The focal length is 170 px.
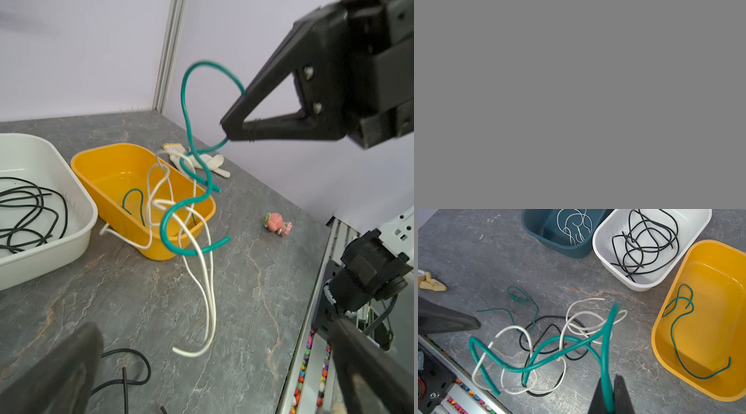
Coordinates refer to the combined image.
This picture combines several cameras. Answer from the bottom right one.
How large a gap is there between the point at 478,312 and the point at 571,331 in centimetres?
21.3

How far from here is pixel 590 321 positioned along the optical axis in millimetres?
363

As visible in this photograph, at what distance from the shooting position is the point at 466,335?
0.41m

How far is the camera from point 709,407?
0.29 m

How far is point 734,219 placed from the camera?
0.33 m

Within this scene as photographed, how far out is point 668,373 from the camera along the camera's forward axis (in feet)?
1.03

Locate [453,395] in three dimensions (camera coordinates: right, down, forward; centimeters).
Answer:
(-24.2, 14.7, 39.7)

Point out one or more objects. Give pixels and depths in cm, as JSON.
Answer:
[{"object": "yellow bin", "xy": [718, 301], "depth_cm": 31.0}]

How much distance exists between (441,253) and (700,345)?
633 millimetres

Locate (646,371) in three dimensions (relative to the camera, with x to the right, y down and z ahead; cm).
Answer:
(12.7, 10.6, 32.4)

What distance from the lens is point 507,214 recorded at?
46.0cm

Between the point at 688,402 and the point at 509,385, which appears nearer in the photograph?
the point at 688,402

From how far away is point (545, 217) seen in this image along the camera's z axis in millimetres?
417

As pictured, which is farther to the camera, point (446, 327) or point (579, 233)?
point (579, 233)

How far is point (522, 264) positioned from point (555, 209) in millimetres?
157

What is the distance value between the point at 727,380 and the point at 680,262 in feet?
0.76

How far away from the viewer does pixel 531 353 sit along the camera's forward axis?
34.8 cm

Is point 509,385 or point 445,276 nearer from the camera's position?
point 509,385
